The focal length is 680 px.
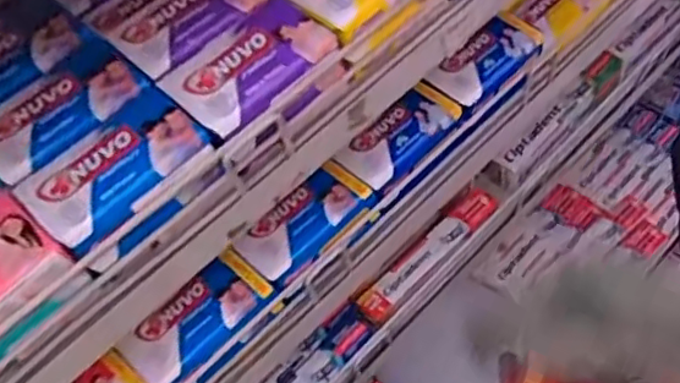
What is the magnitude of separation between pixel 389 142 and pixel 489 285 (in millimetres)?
459

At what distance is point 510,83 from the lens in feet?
1.75

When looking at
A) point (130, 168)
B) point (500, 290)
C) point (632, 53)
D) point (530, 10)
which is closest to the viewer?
point (130, 168)

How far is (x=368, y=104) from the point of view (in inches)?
16.59

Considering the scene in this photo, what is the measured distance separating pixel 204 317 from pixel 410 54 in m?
0.21

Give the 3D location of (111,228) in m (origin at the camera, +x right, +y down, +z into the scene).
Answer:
(-0.102, 0.019, 0.347)

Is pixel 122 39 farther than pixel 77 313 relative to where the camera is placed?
Yes

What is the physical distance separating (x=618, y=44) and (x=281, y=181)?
483 mm

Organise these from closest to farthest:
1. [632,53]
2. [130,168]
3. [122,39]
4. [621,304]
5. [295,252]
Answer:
[621,304], [130,168], [122,39], [295,252], [632,53]

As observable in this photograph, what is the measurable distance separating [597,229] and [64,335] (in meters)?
0.69

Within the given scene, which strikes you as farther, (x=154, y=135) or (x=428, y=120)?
(x=428, y=120)

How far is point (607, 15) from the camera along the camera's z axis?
1.906 ft

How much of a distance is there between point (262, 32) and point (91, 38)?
93 mm

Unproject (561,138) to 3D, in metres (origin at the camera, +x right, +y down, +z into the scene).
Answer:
(0.231, -0.055, 0.684)

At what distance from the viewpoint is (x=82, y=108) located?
38.1 cm

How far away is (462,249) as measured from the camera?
648mm

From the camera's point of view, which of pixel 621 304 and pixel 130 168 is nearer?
pixel 621 304

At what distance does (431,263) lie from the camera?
63.6 centimetres

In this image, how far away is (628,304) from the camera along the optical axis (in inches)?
11.57

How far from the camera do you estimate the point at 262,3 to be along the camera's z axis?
0.40 m

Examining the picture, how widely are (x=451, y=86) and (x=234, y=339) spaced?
0.789 feet

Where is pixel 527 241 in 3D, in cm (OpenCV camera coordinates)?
(26.1, 6.9, 91.1)

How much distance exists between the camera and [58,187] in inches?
13.91
